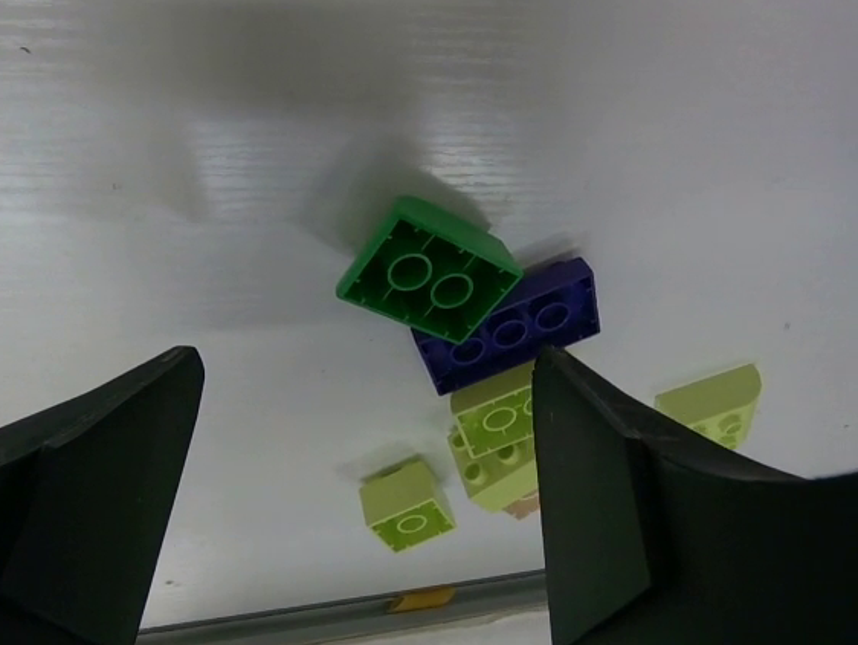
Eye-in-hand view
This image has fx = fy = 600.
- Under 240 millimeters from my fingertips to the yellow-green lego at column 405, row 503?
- yes
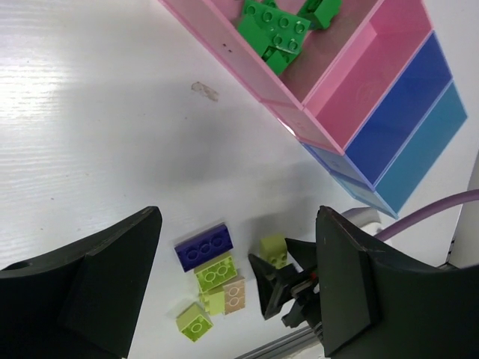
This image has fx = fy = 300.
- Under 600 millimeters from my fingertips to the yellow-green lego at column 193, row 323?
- yes
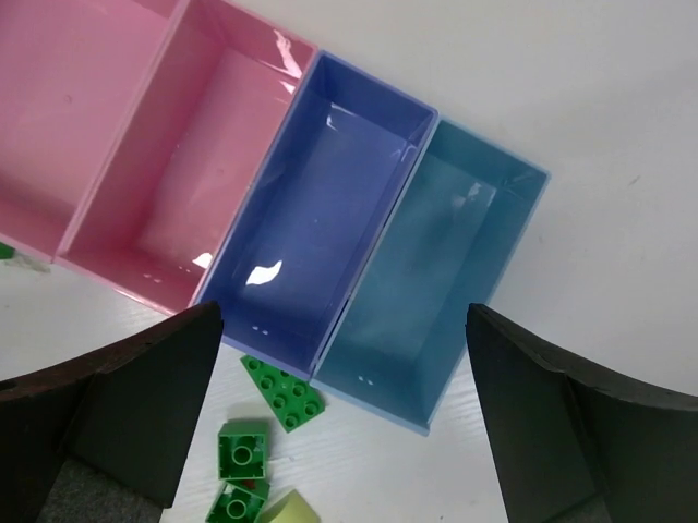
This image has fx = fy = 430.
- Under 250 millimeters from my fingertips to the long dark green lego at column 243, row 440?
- yes
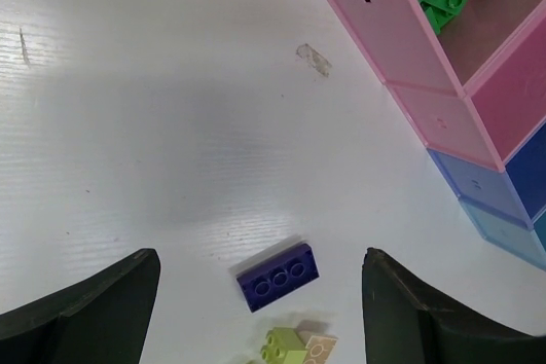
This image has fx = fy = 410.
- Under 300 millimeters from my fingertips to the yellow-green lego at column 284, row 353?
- yes
